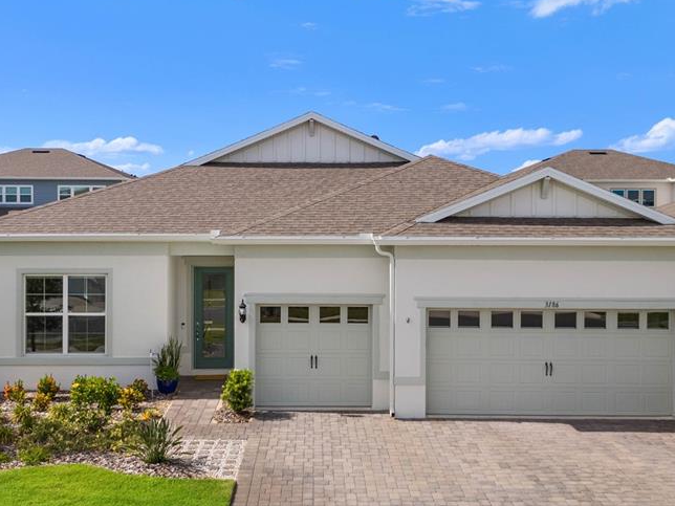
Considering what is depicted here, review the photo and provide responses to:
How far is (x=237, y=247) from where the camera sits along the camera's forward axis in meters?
12.2

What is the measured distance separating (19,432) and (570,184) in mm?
11196

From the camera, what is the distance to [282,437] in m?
10.6

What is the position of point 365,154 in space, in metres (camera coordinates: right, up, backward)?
(0.82, 2.98, -18.02)

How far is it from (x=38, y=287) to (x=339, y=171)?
8566mm

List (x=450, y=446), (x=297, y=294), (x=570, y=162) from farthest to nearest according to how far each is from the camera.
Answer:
(x=570, y=162) > (x=297, y=294) > (x=450, y=446)

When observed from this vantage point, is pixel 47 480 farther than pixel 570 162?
No

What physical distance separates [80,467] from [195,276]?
247 inches

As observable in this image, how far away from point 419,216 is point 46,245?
8.29m

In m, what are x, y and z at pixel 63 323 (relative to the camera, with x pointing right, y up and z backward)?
(-6.18, -1.58, -13.27)

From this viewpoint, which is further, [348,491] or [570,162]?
[570,162]

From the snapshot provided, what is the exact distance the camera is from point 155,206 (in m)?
14.6

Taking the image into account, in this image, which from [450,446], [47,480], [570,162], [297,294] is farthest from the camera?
[570,162]

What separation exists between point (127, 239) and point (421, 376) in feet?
22.9

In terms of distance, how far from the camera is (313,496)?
8289 mm

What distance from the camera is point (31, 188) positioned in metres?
32.1

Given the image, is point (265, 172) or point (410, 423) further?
point (265, 172)

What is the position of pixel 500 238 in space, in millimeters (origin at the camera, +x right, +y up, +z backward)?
(3052, 282, -11376)

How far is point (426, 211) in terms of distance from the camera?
13.6m

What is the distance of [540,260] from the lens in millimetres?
11716

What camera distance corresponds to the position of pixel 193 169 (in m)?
17.2

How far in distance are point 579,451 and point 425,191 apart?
22.5ft

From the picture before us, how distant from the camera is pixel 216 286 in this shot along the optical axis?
1460cm
